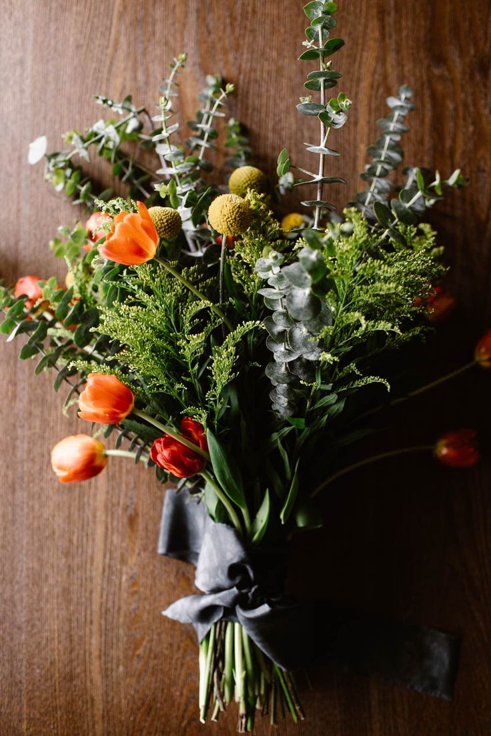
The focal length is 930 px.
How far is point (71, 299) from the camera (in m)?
0.95
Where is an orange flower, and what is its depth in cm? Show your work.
Position in the image: (131, 239)
Edges: (113, 260), (149, 214)
Apparent size = sqrt((149 - 113)^2 + (260 - 214)^2) = 58 px
Physical size ≈ 5.0 cm
Depth = focal length * physical size / apparent size = 930 * 5.0 / 58 = 80.2 cm
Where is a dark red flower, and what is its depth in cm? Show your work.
Position in the image: (180, 452)
Edges: (163, 468), (204, 427)
Apparent size = sqrt((204 - 163)^2 + (468 - 427)^2) = 58 px
Physical size ≈ 5.4 cm
Depth = focal length * physical size / apparent size = 930 * 5.4 / 58 = 86.6 cm
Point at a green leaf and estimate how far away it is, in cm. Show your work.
Position in the image: (226, 471)
Edges: (207, 430), (243, 508)
Apparent size = sqrt((243 - 207)^2 + (508 - 430)^2) = 86 px
Physical size ≈ 8.3 cm
Depth = focal length * physical size / apparent size = 930 * 8.3 / 86 = 89.8 cm
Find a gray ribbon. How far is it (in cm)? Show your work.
Position in the image: (289, 617)
Edges: (161, 543), (452, 688)
Apparent size = sqrt((452 - 161)^2 + (688 - 543)^2) = 325 px
Physical size ≈ 37.2 cm
Depth = focal length * physical size / apparent size = 930 * 37.2 / 325 = 106.4 cm
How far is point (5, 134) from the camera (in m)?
1.13
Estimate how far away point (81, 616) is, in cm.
111.8
